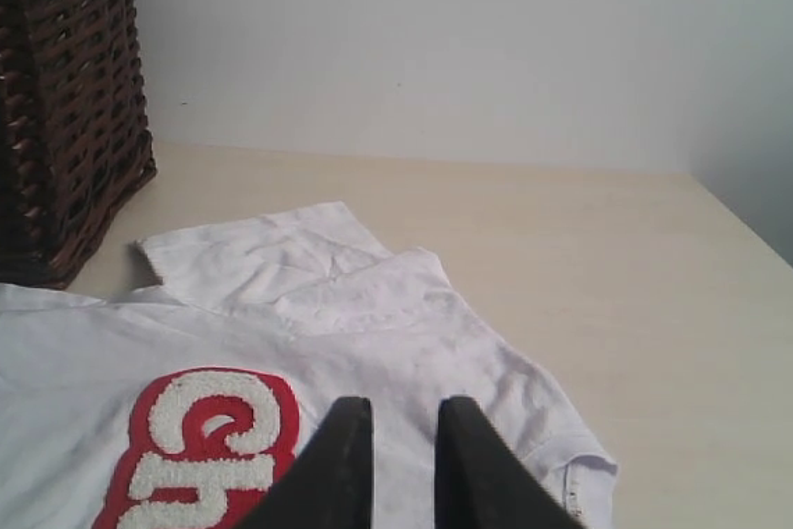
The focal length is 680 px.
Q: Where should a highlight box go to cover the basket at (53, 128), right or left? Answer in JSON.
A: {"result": "left"}
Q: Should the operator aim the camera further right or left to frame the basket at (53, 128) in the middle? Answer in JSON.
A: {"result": "left"}
